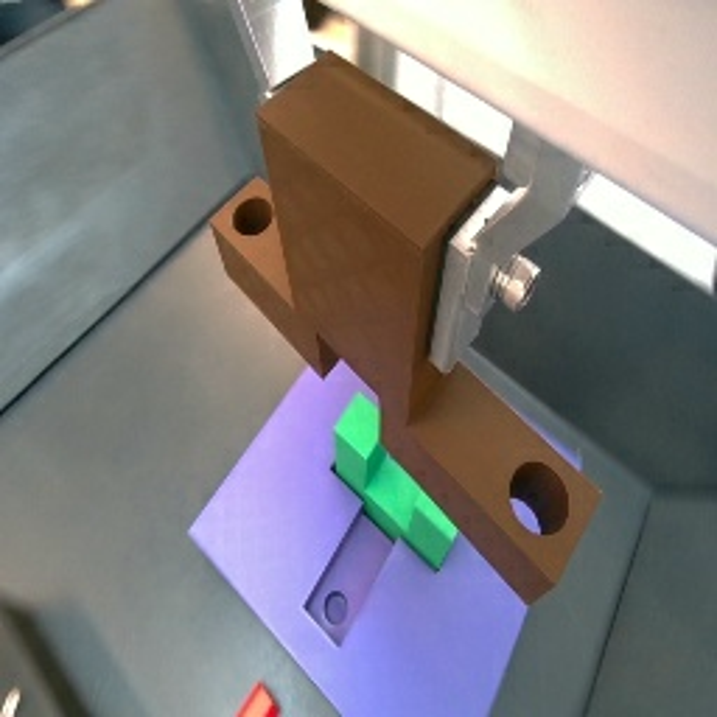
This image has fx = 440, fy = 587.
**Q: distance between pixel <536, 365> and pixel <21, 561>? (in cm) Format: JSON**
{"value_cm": 49.5}

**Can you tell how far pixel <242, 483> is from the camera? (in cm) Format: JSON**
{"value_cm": 35.3}

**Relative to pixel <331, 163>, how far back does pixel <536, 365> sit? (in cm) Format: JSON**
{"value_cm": 32.5}

